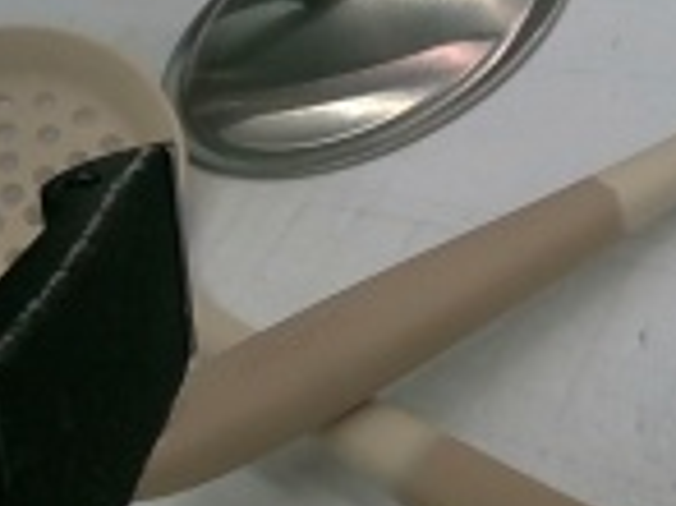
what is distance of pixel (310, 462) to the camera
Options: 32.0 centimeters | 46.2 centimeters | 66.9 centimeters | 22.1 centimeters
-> 22.1 centimeters
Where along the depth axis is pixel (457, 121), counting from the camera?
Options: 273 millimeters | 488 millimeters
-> 273 millimeters
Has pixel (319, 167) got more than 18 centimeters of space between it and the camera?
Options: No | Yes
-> Yes
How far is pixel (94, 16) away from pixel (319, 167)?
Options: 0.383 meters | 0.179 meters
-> 0.179 meters
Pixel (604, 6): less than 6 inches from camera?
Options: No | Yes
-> No
